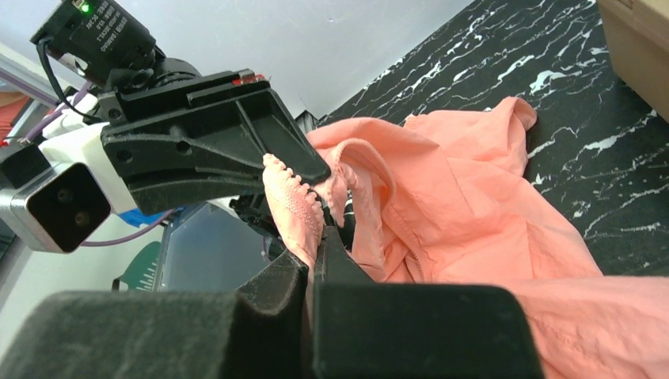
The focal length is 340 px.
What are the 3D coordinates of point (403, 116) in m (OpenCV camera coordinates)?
(0.117, -0.122, 0.581)

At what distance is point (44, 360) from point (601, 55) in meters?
0.542

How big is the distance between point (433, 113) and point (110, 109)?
43.4 centimetres

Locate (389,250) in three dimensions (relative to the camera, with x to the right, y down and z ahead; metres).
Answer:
(0.067, 0.074, 0.417)

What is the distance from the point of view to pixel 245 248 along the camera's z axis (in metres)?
0.696

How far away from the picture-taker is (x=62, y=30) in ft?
0.687

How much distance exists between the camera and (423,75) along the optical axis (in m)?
0.597

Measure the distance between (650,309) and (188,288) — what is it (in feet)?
2.568

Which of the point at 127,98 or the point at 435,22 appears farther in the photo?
the point at 435,22

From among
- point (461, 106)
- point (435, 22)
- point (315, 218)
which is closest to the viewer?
point (315, 218)

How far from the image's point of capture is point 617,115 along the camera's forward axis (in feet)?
1.194

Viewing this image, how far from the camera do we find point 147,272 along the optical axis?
4.288 ft

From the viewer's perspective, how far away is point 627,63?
13.18 inches

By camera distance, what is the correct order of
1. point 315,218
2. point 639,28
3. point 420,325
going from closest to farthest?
point 420,325 < point 315,218 < point 639,28

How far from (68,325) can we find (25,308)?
2465 mm

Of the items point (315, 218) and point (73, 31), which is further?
point (73, 31)

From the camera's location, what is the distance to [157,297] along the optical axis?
3.4 centimetres

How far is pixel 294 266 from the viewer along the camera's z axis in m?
0.096

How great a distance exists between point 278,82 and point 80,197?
0.590 metres

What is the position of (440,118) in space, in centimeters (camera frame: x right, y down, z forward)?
(15.5, -10.3, 50.0)

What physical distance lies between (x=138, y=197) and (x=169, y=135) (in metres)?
0.044

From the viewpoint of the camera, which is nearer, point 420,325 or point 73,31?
point 420,325

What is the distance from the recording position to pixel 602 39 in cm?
41.8
